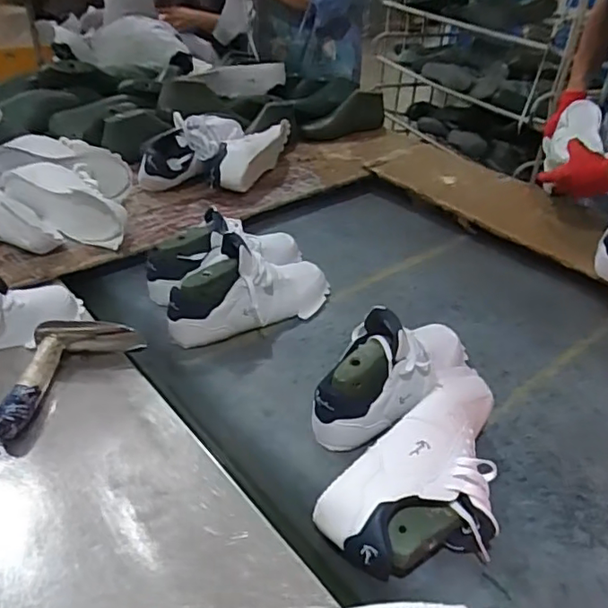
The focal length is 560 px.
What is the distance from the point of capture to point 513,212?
1.17m

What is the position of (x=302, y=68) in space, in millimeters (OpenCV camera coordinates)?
(-4, -723, 1730)

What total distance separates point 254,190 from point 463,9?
1559mm

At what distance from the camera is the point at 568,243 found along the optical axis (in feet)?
3.61

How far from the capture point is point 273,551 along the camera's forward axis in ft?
1.73

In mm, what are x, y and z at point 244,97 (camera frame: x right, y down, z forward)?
(-157, -545, 1485)

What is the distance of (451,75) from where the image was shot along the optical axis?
2.13m

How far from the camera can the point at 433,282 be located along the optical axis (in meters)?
1.00

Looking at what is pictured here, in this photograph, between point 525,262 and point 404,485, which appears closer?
point 404,485

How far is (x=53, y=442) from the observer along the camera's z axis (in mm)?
630

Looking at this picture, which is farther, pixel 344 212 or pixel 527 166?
pixel 527 166

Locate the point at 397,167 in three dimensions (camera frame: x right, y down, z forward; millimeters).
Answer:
(220, -322, 1324)

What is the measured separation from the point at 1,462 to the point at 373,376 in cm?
42.0

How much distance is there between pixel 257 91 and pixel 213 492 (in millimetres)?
1211

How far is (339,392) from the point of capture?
65.4cm

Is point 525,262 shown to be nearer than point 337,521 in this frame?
No

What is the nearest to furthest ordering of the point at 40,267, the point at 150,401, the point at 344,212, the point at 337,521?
the point at 337,521 → the point at 150,401 → the point at 40,267 → the point at 344,212

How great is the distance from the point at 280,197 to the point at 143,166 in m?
0.28

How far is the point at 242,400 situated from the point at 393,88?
2.21 m

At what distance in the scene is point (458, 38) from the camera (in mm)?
2317

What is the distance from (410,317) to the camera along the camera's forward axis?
2.818 ft

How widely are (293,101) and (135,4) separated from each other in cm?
85.7

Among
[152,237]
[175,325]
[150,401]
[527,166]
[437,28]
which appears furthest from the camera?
[437,28]
